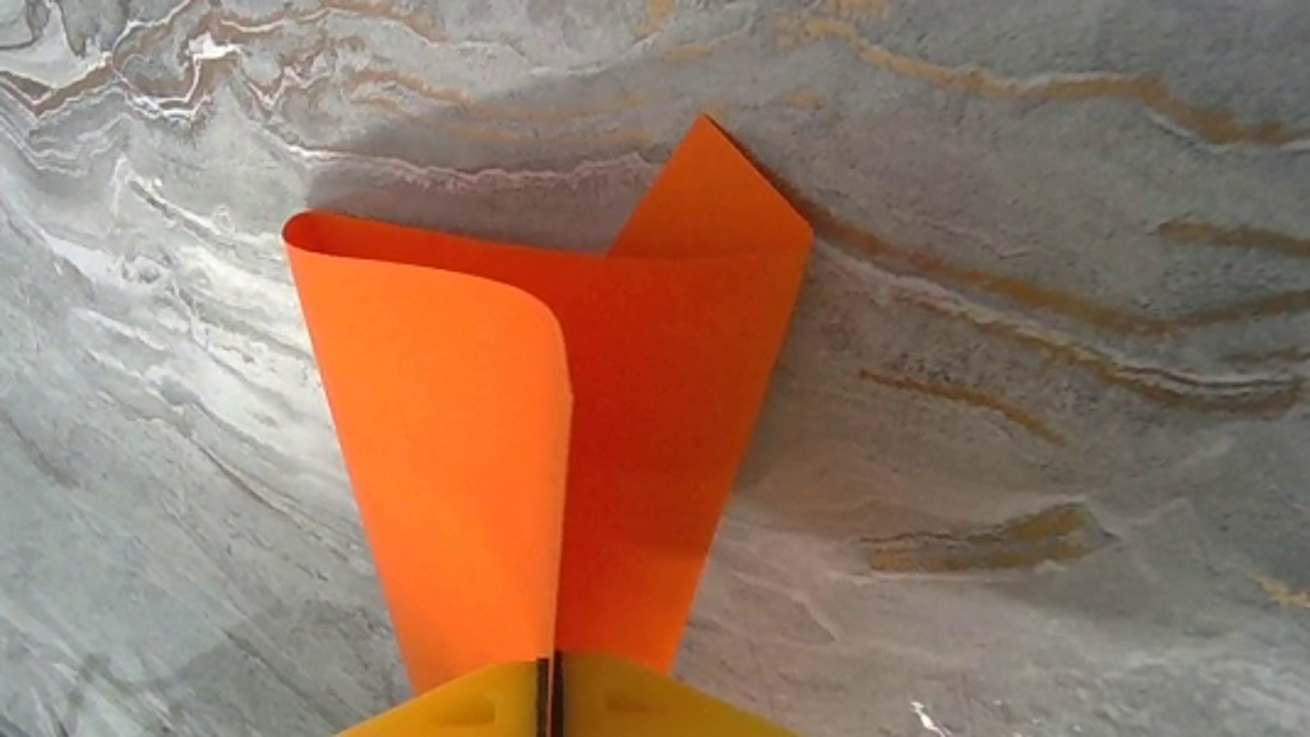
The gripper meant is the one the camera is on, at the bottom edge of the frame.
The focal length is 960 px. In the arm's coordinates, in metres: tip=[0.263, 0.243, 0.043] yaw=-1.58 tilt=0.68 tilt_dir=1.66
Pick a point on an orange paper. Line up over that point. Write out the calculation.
Orange paper: pixel (544, 412)
Spot straight below the gripper: (695, 555)
Offset right in the picture ≈ -0.019 m
Offset up in the picture ≈ 0.014 m
Picture right, in the arm's axes = (cos(yaw), sin(yaw)) = (cos(-1.58), sin(-1.58)) = (-0.009, -1.000)
Picture up, in the arm's axes = (-sin(yaw), cos(yaw)) = (1.000, -0.009)
Move = offset right * picture right + offset up * picture up = -0.019 * (-0.009, -1.000) + 0.014 * (1.000, -0.009) = (0.014, 0.019) m
Target = tip + move = (0.263, 0.243) + (0.014, 0.019) = (0.277, 0.262) m
Length of the move = sqrt(0.014^2 + 0.019^2) = 0.024 m
Lined up to begin with (within 0.02 m)? 0.024 >= 0.02, so no
